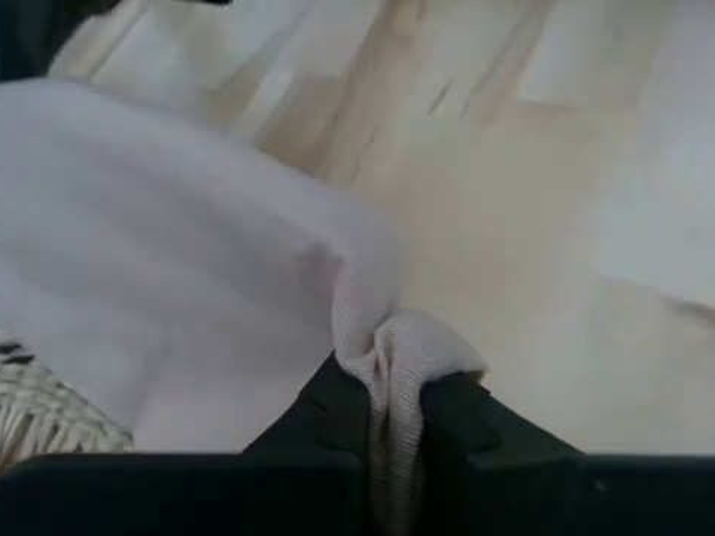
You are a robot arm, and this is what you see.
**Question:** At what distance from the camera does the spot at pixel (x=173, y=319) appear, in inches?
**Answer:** 6.2 inches

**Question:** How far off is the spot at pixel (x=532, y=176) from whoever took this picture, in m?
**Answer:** 0.194 meters

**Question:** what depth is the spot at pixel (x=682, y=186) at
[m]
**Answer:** 0.177 meters

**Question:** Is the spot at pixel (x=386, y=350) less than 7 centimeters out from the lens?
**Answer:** Nope

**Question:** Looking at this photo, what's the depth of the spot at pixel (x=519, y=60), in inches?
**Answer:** 8.9 inches

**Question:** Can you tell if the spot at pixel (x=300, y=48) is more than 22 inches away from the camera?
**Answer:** Nope

